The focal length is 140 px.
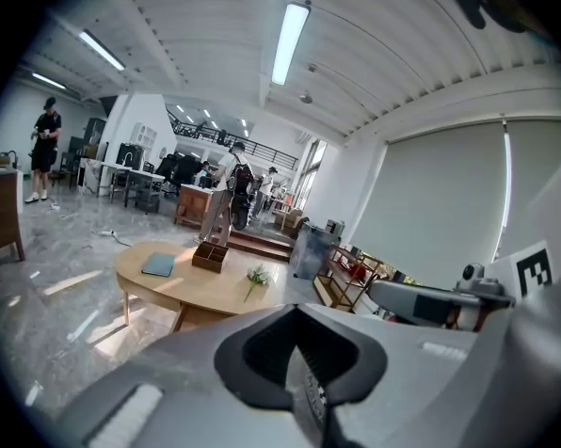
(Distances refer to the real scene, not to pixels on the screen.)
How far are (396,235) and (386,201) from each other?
50.5cm

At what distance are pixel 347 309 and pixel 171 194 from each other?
14.087 feet

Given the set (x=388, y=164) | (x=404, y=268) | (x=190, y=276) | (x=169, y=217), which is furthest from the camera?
(x=169, y=217)

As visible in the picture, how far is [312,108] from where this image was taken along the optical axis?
2128 mm

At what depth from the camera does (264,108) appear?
2318mm

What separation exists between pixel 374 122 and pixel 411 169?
1080mm

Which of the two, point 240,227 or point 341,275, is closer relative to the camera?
point 341,275

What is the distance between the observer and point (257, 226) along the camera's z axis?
10.829 ft

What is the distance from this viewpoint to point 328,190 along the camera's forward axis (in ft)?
9.52

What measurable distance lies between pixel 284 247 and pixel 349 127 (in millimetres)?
2638

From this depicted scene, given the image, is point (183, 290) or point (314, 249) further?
point (314, 249)

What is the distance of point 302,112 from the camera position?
2.35m

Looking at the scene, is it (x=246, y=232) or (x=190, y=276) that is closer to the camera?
(x=190, y=276)

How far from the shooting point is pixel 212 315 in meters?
0.60

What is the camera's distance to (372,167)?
178.9 cm

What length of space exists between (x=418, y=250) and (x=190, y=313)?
1.86 meters

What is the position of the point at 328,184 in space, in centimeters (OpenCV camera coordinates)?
(107.0, -92.2, 306.8)

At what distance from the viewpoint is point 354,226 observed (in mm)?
1940

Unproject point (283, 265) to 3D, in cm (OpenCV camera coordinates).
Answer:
(5.0, 68.7, 225.6)

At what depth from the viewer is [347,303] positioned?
4.428 feet

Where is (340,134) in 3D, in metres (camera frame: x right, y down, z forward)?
(1.207, -1.896, 2.546)

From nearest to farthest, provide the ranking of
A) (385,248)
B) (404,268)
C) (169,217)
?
(404,268) < (385,248) < (169,217)

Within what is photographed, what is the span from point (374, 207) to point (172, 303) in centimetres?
228.6
